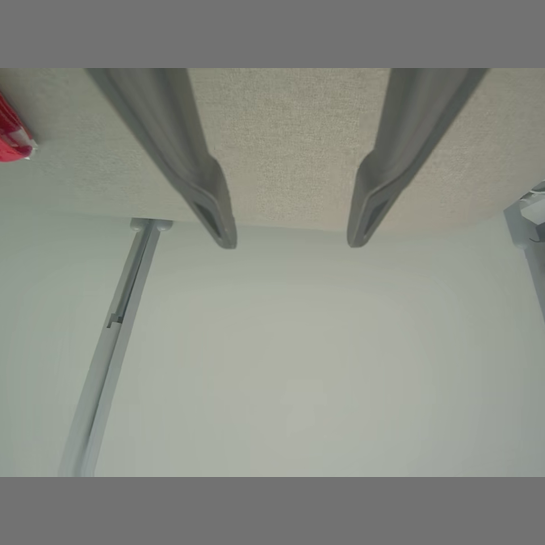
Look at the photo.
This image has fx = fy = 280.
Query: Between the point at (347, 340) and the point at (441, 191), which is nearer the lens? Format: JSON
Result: {"answer": "point at (441, 191)"}
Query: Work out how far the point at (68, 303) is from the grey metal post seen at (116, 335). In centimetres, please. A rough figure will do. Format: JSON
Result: {"answer_cm": 15}
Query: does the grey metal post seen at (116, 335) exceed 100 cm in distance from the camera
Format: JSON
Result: {"answer": false}
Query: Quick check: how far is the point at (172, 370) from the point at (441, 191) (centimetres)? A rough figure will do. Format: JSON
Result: {"answer_cm": 61}
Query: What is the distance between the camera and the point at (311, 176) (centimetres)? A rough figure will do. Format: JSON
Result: {"answer_cm": 32}
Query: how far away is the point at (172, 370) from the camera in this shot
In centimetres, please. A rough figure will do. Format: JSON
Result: {"answer_cm": 63}
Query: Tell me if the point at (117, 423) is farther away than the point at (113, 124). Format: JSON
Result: {"answer": true}
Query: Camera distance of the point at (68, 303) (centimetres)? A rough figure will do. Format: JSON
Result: {"answer_cm": 71}
